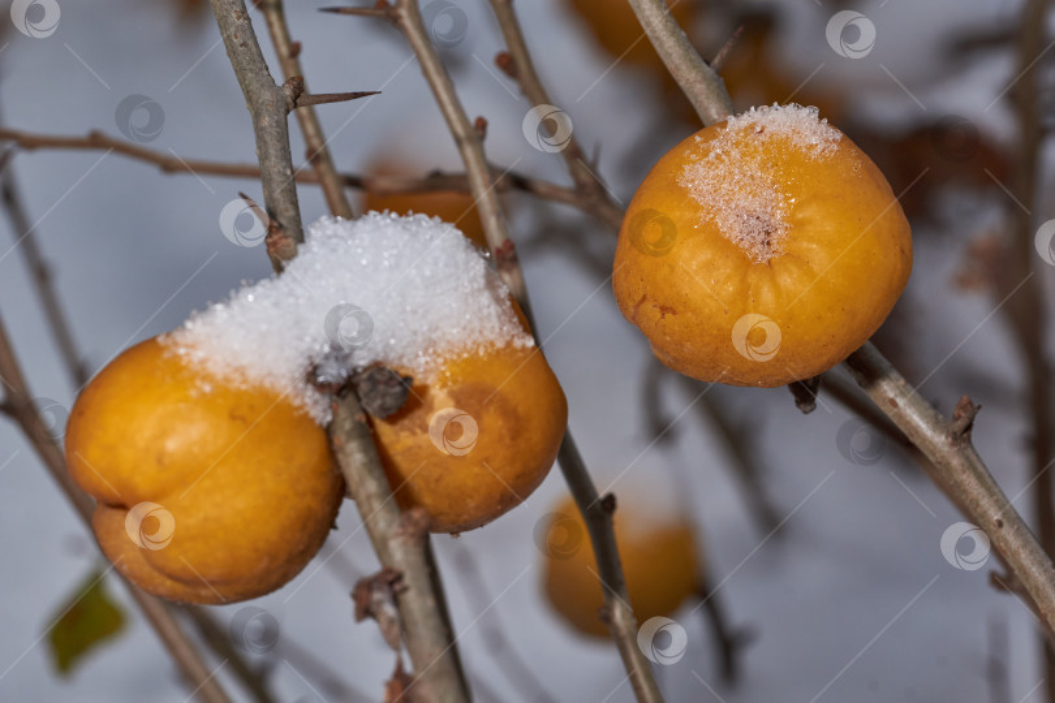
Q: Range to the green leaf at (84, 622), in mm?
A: About 233 millimetres
